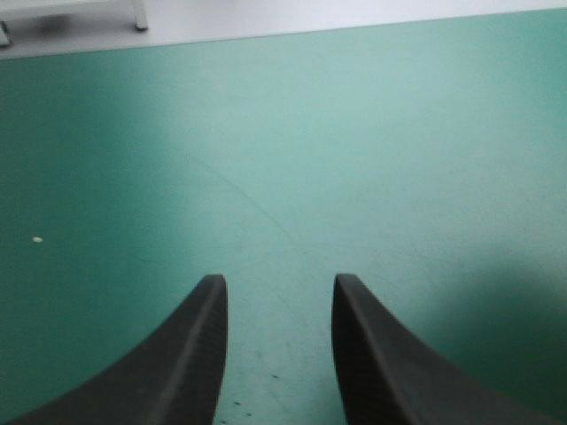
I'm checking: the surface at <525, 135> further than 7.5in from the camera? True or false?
true

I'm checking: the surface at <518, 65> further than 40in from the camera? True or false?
false

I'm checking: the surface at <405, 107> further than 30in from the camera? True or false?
false

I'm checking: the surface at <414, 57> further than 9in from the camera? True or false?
true

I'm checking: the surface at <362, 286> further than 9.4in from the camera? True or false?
false

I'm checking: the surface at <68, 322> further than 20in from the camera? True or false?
false

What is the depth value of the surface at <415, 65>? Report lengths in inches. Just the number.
21.6

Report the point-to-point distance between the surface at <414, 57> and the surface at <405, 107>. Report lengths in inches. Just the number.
4.0

